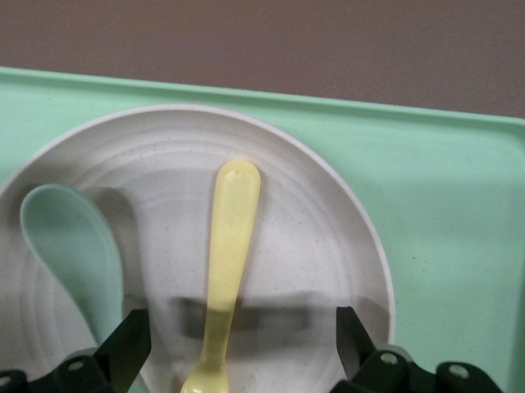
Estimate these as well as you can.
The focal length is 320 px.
Operator: Is the plate at column 328, row 255 leftward or rightward of the gripper? Tell me briefly.
Robot: Looks like right.
Operator: Work out how far the gripper fingertips are from the fork at column 225, row 270. I need it in cm. Tell me briefly.
Robot: Around 2.6 centimeters, I'd say.
Operator: Tell me the gap between the fingertips and the spoon at column 70, row 246. I need it in cm. Tell me briefly.
Robot: My estimate: 8.9 centimeters.
Operator: so is the tray at column 458, row 213 left of the tool tip or what
Answer yes or no.
Robot: No
Operator: Along the approach axis only, how far from the fingertips to the tray at column 458, row 213 (cm)? Tell me briefly.
Robot: About 1.1 centimeters.
Operator: how far do the fingers have to go forward to get to the plate at column 328, row 255
I need it in cm. Tell me briefly.
Robot: 0.7 centimeters or so.
